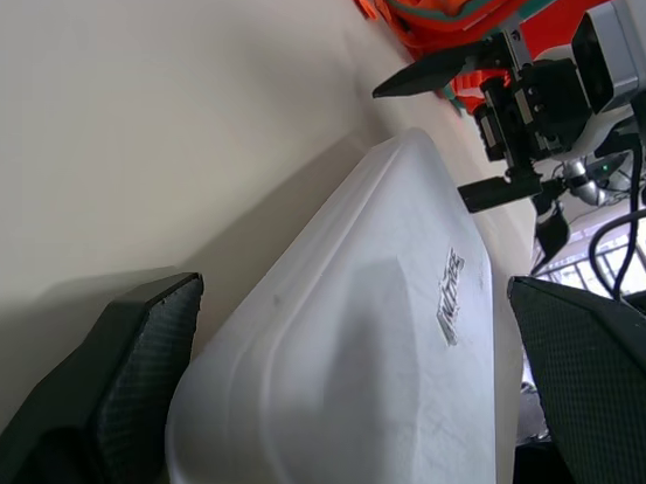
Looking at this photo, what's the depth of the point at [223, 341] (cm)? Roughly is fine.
8
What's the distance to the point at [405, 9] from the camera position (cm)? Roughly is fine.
37
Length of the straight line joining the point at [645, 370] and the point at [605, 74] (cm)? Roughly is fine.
18
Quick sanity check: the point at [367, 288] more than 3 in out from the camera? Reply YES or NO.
YES
